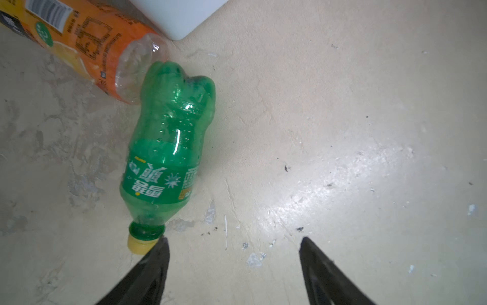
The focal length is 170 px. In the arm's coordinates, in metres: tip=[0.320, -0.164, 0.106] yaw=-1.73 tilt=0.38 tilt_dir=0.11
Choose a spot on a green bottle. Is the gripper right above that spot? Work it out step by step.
Green bottle: pixel (176, 96)
Going straight down, the gripper lands at: (241, 188)
Gap right in the picture: about -0.039 m
Gap up in the picture: about 0.080 m
Picture right, in the arm's axes = (cos(yaw), sin(yaw)) = (cos(-1.73), sin(-1.73)) = (-0.159, -0.987)
Picture up, in the arm's axes = (-sin(yaw), cos(yaw)) = (0.987, -0.159)
Move = gap right * picture right + gap up * picture up = -0.039 * (-0.159, -0.987) + 0.080 * (0.987, -0.159) = (0.085, 0.026) m
New position = tip + move = (0.320, -0.164) + (0.085, 0.026) = (0.405, -0.138) m
Length of the move = sqrt(0.085^2 + 0.026^2) = 0.089 m
Lined up (within 0.02 m)? 0.089 >= 0.02, so no
